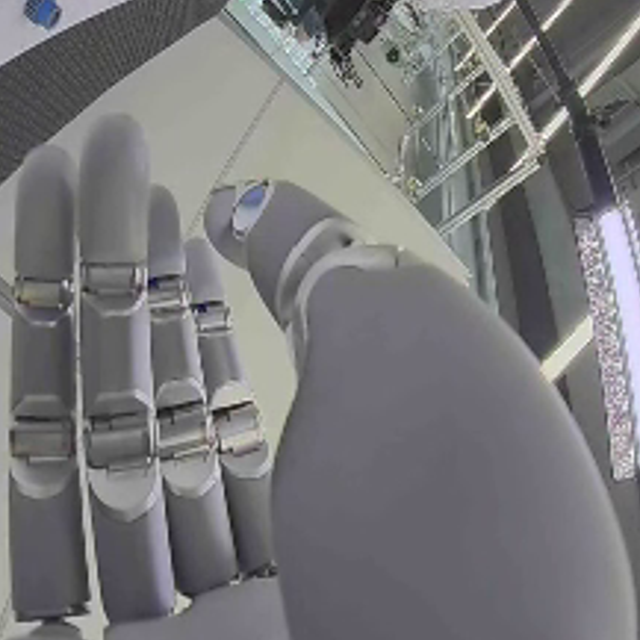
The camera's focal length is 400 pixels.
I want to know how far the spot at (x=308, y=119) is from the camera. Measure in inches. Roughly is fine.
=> Approx. 46 inches.
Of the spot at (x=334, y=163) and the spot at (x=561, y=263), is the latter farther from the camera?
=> Yes.
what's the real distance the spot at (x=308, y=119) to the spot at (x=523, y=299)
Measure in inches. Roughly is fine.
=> Approx. 63 inches.
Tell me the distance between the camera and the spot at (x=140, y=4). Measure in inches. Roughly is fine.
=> Approx. 15 inches.
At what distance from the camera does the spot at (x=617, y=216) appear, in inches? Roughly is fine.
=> Approx. 21 inches.
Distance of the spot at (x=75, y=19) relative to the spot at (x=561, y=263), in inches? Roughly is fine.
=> Approx. 94 inches.
